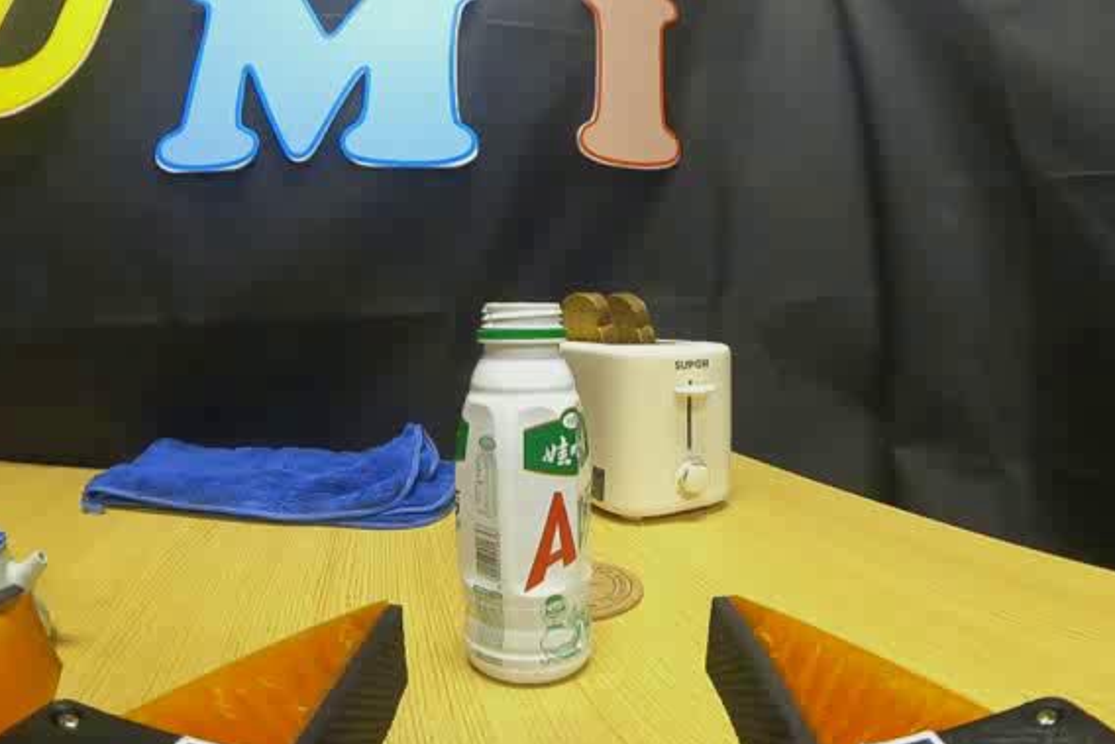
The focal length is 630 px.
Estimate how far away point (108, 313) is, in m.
0.56
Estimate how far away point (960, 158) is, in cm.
66.2
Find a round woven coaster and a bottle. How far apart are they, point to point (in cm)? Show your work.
Round woven coaster: pixel (615, 595), depth ≈ 37.2 cm
Bottle: pixel (519, 432), depth ≈ 26.4 cm
Offset across the image ≈ 15.1 cm
Depth offset = 37.2 - 26.4 = 10.8 cm
Straight-line distance = √(offset across the image² + depth offset²) = √(15.1² + 10.8²) = 18.6 cm
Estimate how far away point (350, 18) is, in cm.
61.0
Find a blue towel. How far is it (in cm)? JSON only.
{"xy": [379, 487], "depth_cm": 51.9}
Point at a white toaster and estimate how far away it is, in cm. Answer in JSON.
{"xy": [650, 383], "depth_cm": 50.1}
